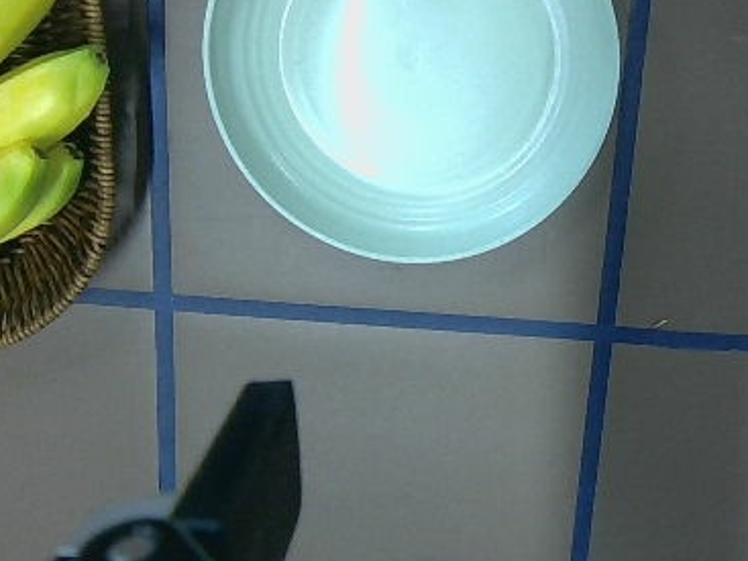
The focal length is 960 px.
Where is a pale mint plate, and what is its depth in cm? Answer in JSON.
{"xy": [412, 41], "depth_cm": 46.8}
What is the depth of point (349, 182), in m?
0.48
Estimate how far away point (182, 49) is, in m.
0.48
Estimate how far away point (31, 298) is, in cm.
48.4
